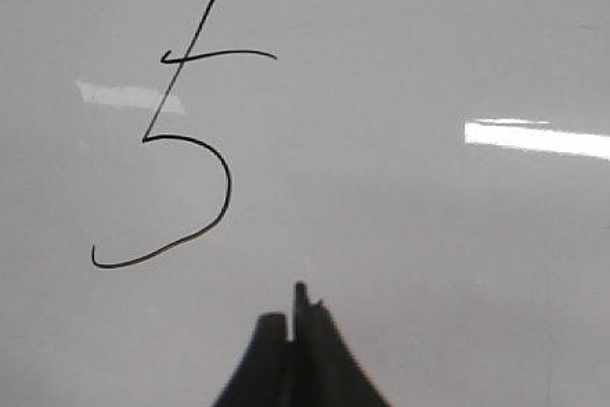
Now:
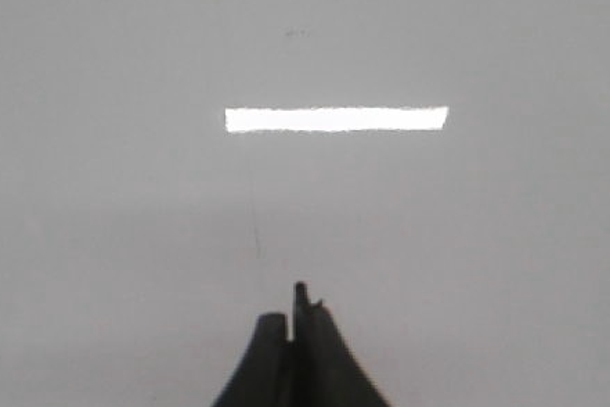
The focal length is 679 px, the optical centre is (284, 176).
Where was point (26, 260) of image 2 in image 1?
hidden
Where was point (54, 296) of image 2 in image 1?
out of view
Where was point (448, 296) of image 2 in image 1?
out of view
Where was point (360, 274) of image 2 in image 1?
out of view
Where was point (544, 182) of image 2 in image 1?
out of view
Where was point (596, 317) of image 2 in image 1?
out of view
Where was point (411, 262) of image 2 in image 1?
out of view
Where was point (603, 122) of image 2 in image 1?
out of view
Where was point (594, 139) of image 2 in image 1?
out of view
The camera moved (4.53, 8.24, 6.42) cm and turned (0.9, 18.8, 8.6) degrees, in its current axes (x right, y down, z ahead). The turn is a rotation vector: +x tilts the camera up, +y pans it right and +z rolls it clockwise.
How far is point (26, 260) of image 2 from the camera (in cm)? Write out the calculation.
Same point in image 1: hidden, so can't triangulate
Estimated depth ≈ 31.3 cm
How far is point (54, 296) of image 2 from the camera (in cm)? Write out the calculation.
Same point in image 1: out of view, so can't triangulate
Estimated depth ≈ 31.1 cm
